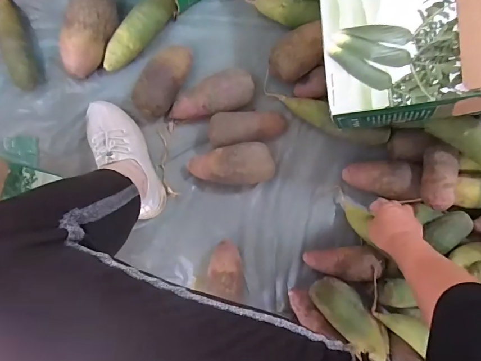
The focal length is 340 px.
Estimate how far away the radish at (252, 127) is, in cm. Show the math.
Endpoints: (208, 131), (286, 120)
Real span ≈ 15.5 cm
Apparent span = √((286 − 208)² + (131 − 120)²) = 79 px
Depth = focal length × real span / apparent span = 340 × 15.5 / 79 = 66.7 cm
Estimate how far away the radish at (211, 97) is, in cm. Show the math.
Endpoints: (173, 104), (254, 86)
Real span ≈ 16.3 cm
Apparent span = √((254 − 173)² + (104 − 86)²) = 83 px
Depth = focal length × real span / apparent span = 340 × 16.3 / 83 = 66.8 cm
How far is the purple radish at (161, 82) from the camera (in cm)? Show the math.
Endpoints: (182, 45), (146, 119)
Real span ≈ 15.9 cm
Apparent span = √((182 − 146)² + (119 − 45)²) = 82 px
Depth = focal length × real span / apparent span = 340 × 15.9 / 82 = 65.9 cm
